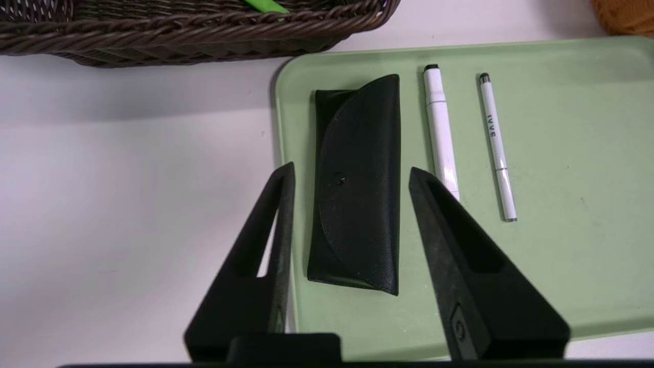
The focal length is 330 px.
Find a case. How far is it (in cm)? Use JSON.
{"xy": [358, 184], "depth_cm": 25.1}
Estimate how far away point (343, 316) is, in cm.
27.1
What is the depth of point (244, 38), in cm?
20.7
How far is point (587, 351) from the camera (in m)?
0.280
